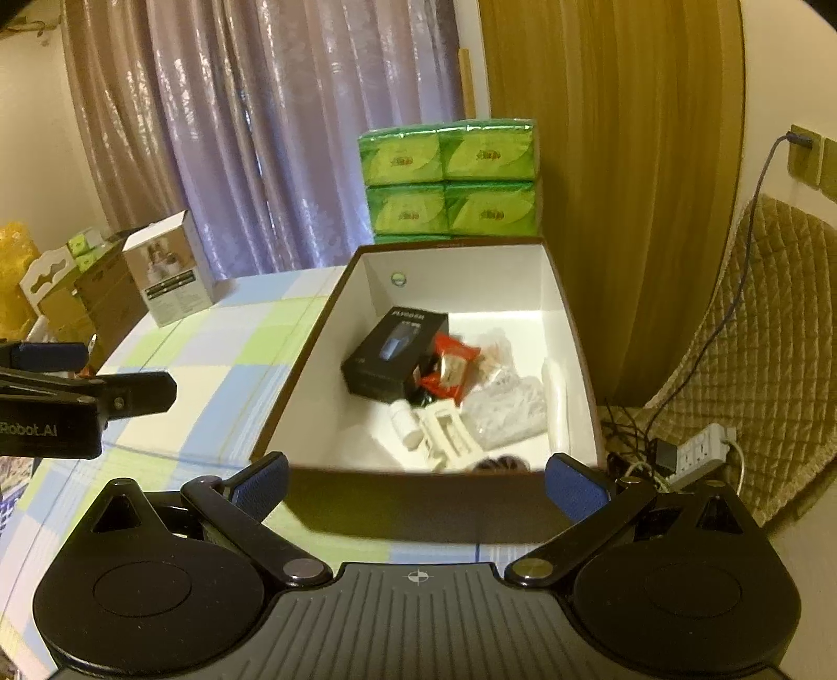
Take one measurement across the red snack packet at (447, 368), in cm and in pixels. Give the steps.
Actual size ≈ 6.8 cm
Endpoints: (437, 396), (458, 341)
Size in pixels = √((458 - 437)² + (396 - 341)²) = 59 px
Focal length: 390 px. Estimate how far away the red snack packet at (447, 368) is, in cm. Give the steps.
Distance = focal length · actual size / size in pixels = 390 · 6.8 / 59 = 44.9 cm
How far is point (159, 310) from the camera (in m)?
0.654
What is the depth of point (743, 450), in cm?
48.4
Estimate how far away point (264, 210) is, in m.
1.443
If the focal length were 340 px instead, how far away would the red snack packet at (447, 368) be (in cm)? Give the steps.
Distance = focal length · actual size / size in pixels = 340 · 6.8 / 59 = 39.2 cm
